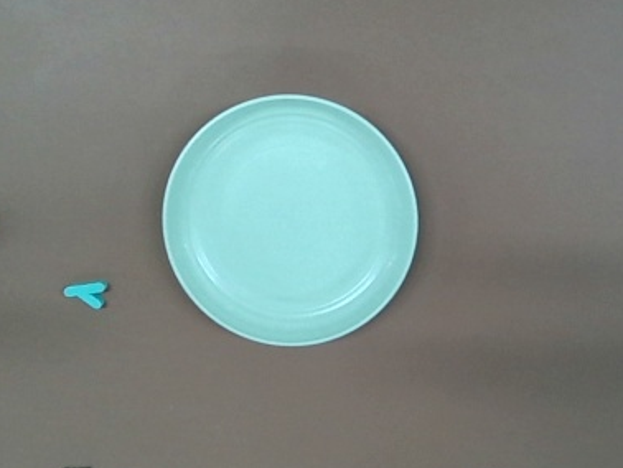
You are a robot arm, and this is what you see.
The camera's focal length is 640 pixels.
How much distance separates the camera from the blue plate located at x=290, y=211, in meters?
approx. 0.516 meters
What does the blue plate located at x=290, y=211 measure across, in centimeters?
approx. 19.8 centimeters
